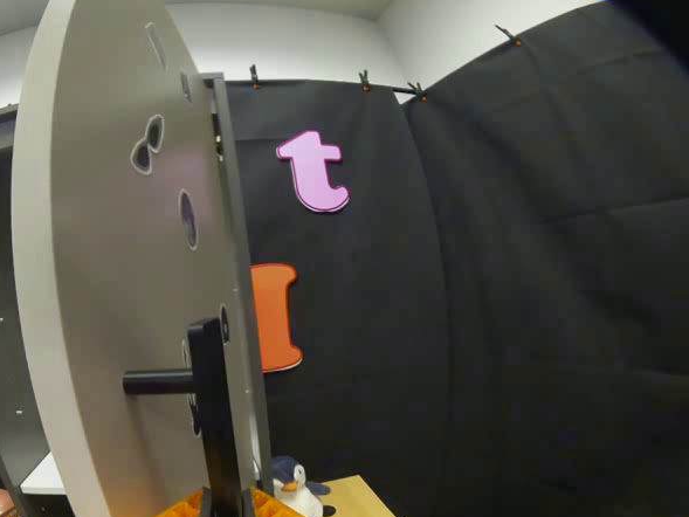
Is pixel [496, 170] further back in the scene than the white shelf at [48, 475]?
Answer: yes
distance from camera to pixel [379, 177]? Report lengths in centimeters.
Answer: 36.1cm, roughly.
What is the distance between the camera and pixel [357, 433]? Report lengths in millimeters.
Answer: About 316mm from the camera.
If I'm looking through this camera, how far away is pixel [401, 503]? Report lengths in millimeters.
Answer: Roughly 322mm from the viewpoint.
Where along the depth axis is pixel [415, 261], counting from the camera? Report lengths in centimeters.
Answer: Looks like 36.0cm.
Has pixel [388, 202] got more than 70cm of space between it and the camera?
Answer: no
